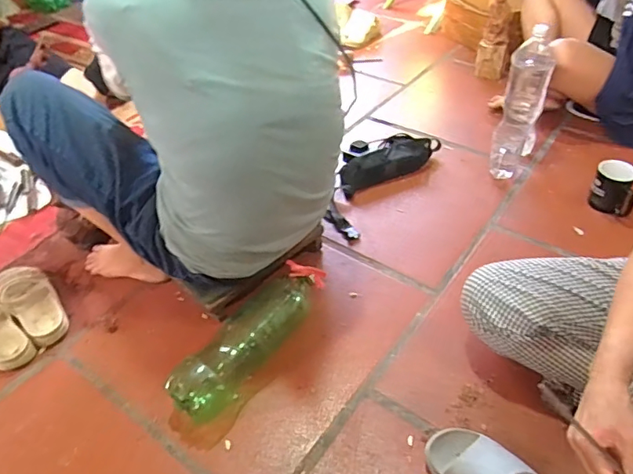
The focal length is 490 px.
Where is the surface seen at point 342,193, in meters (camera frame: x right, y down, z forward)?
(0.067, -0.111, 1.248)

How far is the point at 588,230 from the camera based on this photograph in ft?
3.533

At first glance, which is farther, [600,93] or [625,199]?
[600,93]

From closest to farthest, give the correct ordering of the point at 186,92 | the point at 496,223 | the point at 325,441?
the point at 186,92 → the point at 325,441 → the point at 496,223

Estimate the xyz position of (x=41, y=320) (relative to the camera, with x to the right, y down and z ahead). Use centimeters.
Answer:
(-52.6, 15.9, 97.4)

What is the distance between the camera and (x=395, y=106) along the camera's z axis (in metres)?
1.586

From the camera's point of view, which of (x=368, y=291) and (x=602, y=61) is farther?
(x=602, y=61)

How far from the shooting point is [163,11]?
0.634 meters

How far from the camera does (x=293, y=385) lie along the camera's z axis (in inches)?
33.79

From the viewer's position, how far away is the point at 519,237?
110.2 centimetres

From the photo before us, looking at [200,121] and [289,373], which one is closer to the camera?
[200,121]

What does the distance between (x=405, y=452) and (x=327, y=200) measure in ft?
1.467

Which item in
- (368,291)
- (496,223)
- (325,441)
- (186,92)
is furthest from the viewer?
(496,223)

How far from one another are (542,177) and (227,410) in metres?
0.948

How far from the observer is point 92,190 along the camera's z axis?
0.844 meters

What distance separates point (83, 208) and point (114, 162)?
7.35 inches

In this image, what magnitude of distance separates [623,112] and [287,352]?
1081mm

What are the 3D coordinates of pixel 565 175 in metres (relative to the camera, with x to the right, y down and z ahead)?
(0.639, -0.159, 1.234)

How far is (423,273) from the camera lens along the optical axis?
102.6 centimetres

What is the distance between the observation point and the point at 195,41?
2.146 feet

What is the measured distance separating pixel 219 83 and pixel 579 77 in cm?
101.7

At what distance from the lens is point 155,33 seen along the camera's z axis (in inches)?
25.26

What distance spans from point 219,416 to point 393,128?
98.5 cm
